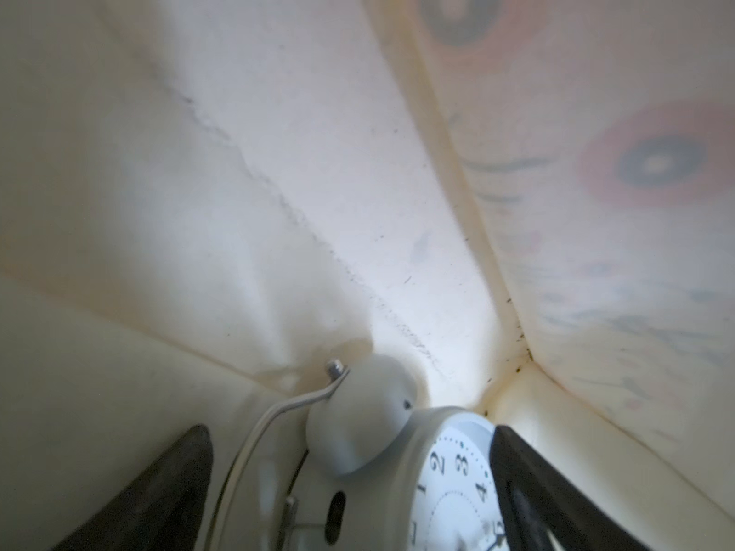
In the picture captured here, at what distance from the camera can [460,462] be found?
11.3cm

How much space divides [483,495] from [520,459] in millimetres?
50

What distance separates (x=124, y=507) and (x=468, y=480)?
0.10 m

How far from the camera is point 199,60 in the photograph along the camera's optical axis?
0.07m

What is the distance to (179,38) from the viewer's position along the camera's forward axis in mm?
71

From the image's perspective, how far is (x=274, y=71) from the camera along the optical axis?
8.2 cm

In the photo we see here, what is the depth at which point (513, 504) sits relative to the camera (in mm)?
87

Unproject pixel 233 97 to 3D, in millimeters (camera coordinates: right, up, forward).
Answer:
(-36, 44, 80)

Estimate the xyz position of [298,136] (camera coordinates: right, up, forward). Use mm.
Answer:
(-21, 39, 91)

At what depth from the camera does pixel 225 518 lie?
0.10 metres

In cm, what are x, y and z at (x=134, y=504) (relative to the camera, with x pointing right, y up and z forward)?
(-4.9, -4.5, 6.3)

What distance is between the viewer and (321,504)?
109 mm

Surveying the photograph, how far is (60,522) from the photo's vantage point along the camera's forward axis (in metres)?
0.07

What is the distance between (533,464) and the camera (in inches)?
3.12

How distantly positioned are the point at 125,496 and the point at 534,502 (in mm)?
94

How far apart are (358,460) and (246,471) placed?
0.133 ft
